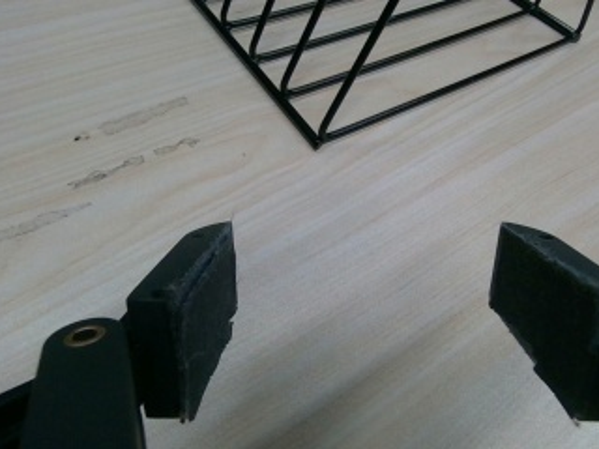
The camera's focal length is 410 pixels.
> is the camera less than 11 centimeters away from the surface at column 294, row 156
No.
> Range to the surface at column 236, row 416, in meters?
Estimated at 0.122 meters.
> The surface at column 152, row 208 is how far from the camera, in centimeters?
Around 16.1 centimeters.
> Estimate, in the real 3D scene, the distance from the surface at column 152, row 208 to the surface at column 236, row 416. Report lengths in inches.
roughly 3.3 inches
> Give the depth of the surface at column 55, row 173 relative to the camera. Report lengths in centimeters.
I'd say 16.8 centimeters.
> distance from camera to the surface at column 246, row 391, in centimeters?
Looks like 12.5 centimeters.
